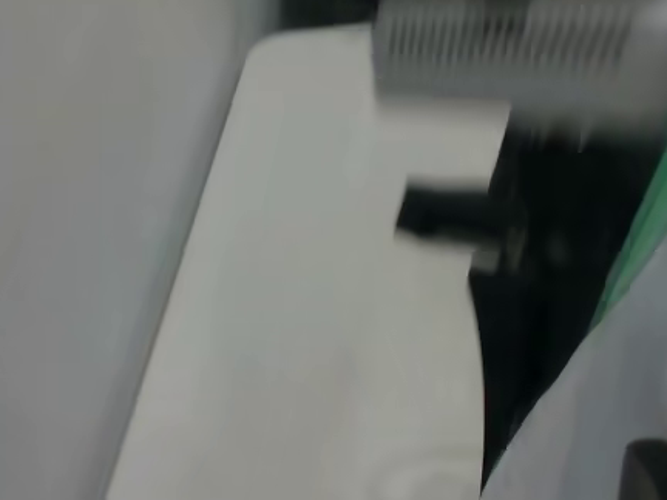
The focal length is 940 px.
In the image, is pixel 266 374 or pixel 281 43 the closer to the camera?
pixel 266 374

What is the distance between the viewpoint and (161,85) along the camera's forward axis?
0.616 metres

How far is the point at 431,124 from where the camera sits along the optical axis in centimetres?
65.7

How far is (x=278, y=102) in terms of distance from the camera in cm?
71.6

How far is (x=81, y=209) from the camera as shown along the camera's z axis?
0.520 m

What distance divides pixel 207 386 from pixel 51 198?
0.131m

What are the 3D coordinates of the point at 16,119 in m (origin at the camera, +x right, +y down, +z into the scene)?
(-0.153, -0.063, 0.465)

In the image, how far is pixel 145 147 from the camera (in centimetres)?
59.3

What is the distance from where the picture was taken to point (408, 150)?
0.641m

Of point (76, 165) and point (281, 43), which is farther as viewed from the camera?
point (281, 43)

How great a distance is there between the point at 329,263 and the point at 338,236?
0.023 metres

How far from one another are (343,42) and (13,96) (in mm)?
349

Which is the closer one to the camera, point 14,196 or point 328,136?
point 14,196

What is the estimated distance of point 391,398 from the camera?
0.489m

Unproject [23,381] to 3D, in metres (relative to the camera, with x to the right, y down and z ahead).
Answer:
(-0.152, 0.065, 0.467)

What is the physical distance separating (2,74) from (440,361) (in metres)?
0.260

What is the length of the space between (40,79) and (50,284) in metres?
0.104

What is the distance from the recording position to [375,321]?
531 millimetres

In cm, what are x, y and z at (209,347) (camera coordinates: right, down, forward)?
(-7.2, 5.7, 54.5)

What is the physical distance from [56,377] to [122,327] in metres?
0.068

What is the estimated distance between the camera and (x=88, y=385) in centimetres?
51.9
